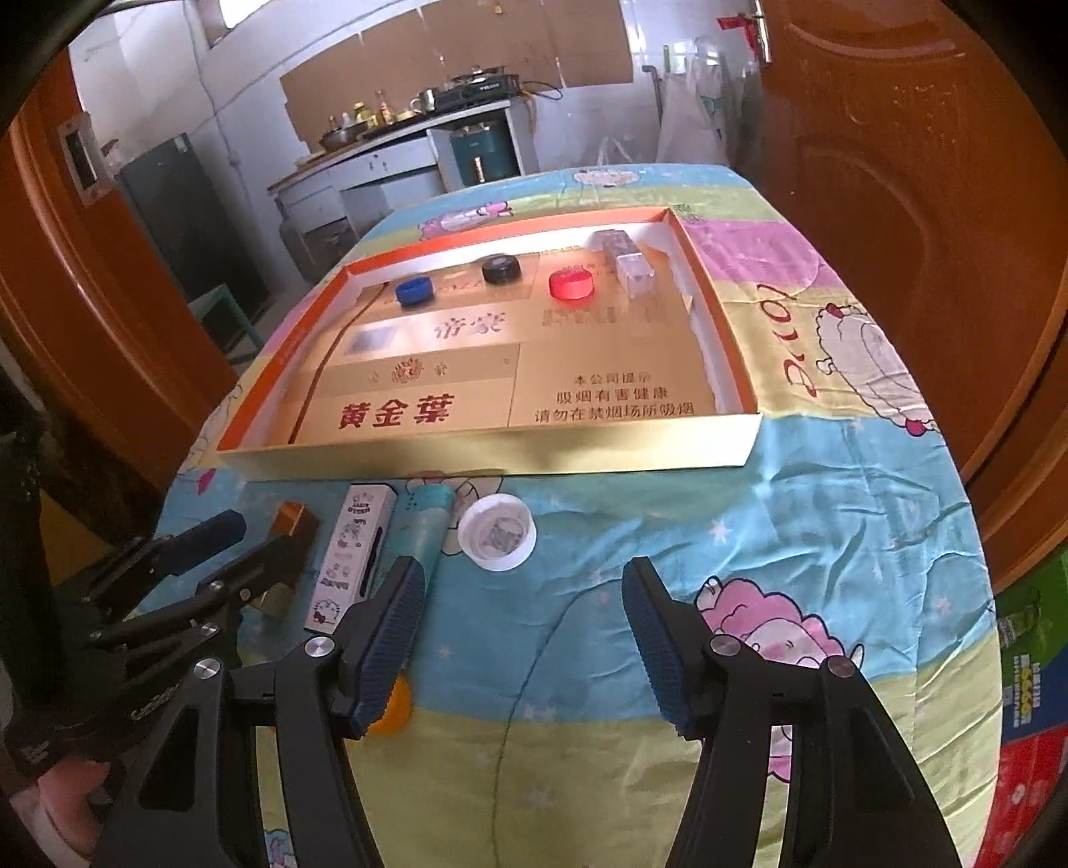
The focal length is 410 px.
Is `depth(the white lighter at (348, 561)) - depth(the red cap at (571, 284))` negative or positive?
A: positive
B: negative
B: negative
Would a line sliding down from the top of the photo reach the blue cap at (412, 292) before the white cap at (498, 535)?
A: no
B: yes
B: yes
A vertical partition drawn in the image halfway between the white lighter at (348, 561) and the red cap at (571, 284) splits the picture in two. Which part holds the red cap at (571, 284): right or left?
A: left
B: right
B: right
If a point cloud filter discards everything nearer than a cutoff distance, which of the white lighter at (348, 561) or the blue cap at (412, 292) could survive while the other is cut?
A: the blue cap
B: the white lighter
A: the blue cap
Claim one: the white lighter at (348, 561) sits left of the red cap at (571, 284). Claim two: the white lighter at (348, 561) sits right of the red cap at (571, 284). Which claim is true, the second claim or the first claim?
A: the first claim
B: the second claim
A: the first claim
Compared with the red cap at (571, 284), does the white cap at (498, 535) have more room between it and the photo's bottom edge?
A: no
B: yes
A: no
